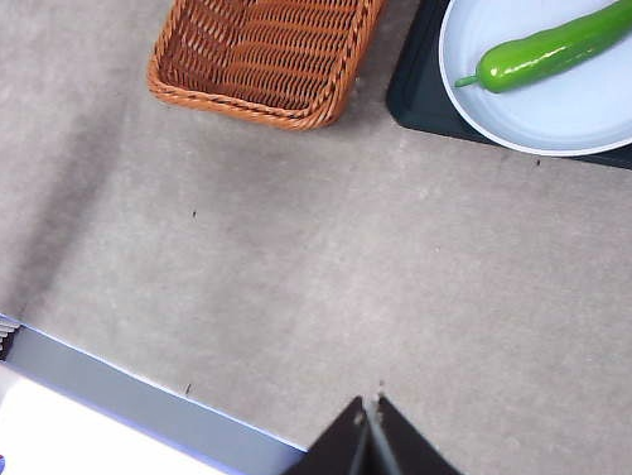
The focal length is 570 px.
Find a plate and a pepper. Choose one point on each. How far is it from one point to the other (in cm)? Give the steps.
Plate: at (612, 102), depth ≈ 39.7 cm
Pepper: at (561, 43), depth ≈ 38.9 cm
Gap in the image plane ≈ 5.3 cm
Depth gap = 39.7 − 38.9 = 0.8 cm
Total distance = √(gap in the image plane² + depth gap²) = √(5.3² + 0.8²) = 5.4 cm
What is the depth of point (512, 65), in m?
0.397
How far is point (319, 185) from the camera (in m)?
0.473
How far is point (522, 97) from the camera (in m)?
0.420
